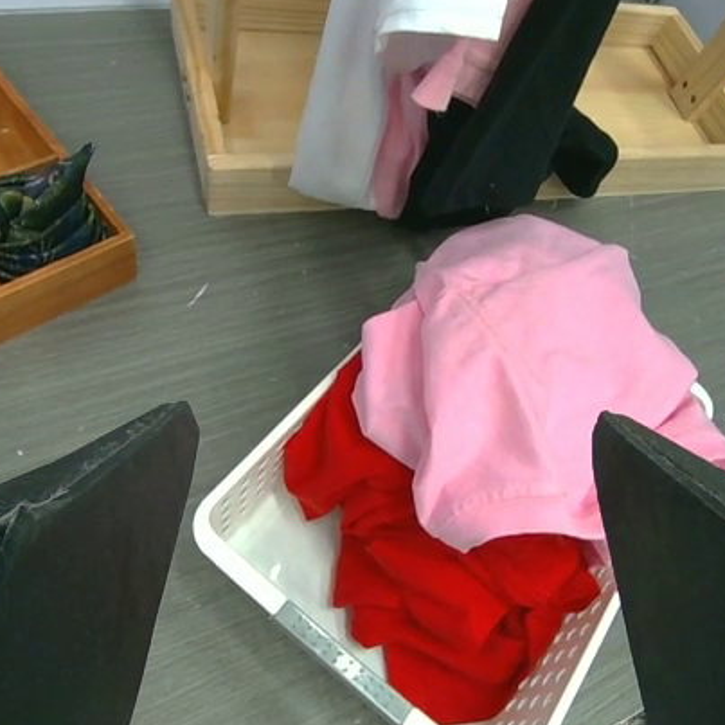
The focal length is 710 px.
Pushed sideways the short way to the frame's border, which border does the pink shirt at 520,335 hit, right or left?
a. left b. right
b
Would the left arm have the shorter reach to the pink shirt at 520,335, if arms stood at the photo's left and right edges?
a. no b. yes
a
